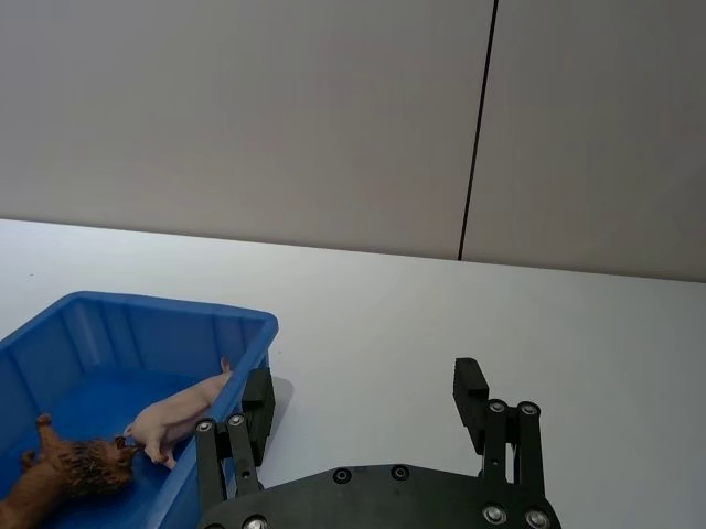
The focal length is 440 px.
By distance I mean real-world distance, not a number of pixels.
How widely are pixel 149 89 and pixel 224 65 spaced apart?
105 millimetres

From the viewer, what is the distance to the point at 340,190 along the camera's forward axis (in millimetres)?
553

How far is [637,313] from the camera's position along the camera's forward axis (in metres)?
0.463

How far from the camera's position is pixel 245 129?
0.537 m

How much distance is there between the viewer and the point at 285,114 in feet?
1.705

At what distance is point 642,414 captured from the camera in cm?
34.3

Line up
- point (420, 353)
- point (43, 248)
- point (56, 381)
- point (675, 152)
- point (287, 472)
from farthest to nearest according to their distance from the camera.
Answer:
point (43, 248)
point (675, 152)
point (420, 353)
point (56, 381)
point (287, 472)

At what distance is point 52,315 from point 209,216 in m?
0.298

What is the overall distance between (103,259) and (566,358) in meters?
0.542

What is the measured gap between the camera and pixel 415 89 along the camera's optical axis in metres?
0.481

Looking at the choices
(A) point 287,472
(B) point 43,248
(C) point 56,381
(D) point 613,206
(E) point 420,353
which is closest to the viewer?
(A) point 287,472

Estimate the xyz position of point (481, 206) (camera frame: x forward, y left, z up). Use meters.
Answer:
(0.530, -0.158, 0.071)

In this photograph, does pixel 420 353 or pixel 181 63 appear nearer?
pixel 420 353

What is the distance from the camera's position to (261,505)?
0.109 meters

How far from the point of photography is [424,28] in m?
0.452

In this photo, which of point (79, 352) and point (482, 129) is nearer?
point (79, 352)

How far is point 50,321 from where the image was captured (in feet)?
1.066

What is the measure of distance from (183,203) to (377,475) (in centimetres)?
55.9

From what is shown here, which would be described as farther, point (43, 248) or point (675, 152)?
point (43, 248)

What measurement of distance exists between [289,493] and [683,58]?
0.525 metres

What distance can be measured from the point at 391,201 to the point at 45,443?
416 millimetres

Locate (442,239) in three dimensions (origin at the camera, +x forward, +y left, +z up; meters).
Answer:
(0.559, -0.117, 0.033)

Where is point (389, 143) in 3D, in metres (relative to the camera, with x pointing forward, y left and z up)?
(0.514, -0.045, 0.144)
